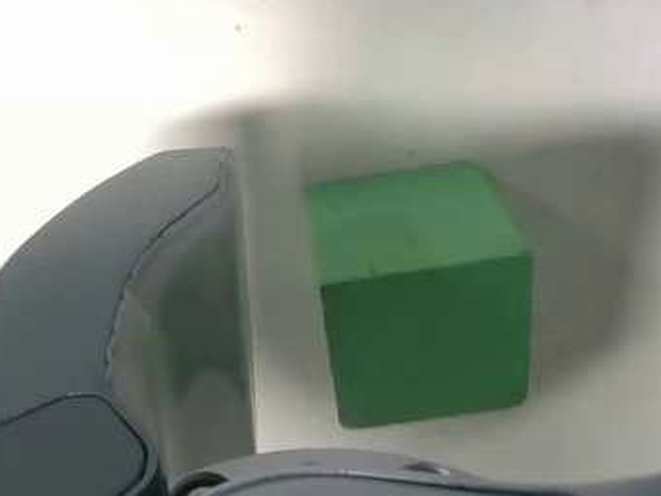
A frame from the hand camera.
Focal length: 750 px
Prompt: What's the z-distance of the green cube at pixel column 416, row 293 from the camera, in m? Leave out the unit.
Response: 0.146

Prompt: What is the distance between the camera and point column 398, row 331, in m? Leave out the unit.
Response: 0.150

Prompt: does point column 135, row 79 sit closer to the lens than point column 542, row 272 does
Write 1 for yes and 0 for no.
Response: 1

